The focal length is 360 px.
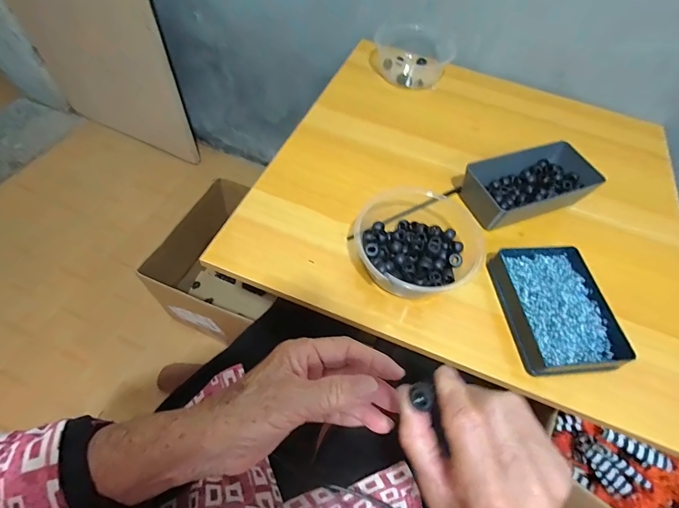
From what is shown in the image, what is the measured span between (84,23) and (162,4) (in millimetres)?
470

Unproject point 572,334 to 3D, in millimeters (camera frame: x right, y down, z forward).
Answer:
(259, 89, 398)

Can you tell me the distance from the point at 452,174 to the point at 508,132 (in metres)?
0.155

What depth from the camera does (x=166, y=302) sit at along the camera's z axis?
0.748 metres

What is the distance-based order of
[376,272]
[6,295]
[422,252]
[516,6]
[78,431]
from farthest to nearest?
[6,295] → [516,6] → [422,252] → [376,272] → [78,431]

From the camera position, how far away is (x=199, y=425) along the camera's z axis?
227 mm

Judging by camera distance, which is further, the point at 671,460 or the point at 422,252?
the point at 671,460

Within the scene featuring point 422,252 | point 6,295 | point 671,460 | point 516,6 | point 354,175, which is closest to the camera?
point 422,252

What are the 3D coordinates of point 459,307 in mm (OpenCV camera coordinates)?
(152, 68, 453)

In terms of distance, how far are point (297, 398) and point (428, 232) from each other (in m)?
0.277

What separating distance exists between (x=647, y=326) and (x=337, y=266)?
395mm

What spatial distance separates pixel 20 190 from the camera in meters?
1.048

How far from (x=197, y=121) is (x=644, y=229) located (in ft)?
4.077

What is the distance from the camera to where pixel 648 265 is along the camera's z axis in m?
0.492

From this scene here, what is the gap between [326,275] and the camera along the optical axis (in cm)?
44.2

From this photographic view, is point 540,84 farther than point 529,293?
Yes

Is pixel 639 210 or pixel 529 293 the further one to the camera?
pixel 639 210

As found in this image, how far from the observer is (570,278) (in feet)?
1.434

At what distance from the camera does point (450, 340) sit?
1.434 feet

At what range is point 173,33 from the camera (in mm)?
953

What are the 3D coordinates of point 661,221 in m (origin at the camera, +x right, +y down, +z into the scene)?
(0.476, -0.049, 0.531)

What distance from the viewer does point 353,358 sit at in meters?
0.269

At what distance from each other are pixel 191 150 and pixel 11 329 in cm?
64.9
